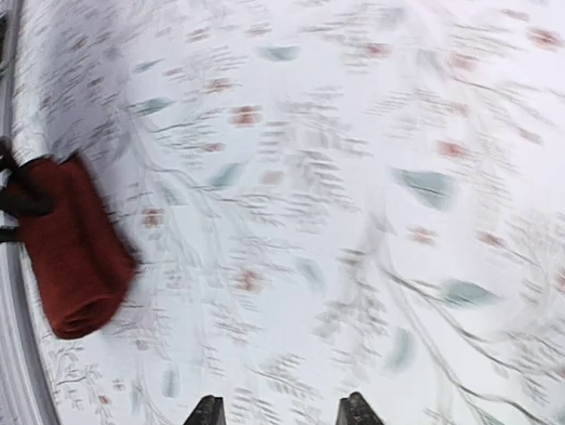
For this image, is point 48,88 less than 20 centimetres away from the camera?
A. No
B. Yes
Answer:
A
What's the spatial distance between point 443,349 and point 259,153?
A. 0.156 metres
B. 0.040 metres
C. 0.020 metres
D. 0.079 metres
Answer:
A
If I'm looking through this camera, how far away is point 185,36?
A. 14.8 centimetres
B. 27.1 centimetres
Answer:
B
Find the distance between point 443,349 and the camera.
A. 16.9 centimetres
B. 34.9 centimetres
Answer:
A
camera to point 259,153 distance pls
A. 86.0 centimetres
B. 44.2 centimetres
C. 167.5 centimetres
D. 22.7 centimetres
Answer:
D
